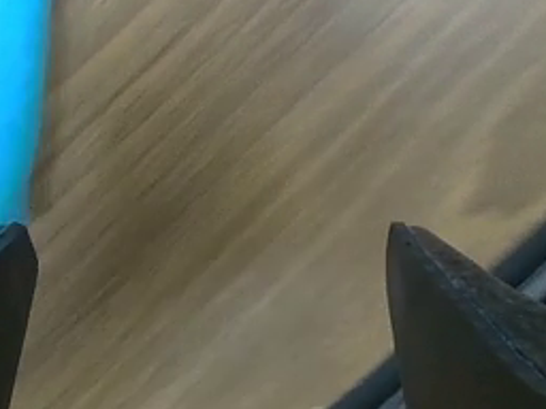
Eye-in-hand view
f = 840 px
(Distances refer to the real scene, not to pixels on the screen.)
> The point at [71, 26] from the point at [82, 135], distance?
My estimate is 24 mm.
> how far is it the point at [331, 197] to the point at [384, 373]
It comes to 49 mm.
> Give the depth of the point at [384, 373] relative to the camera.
That's 211 mm.
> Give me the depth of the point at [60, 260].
It's about 189 mm away.
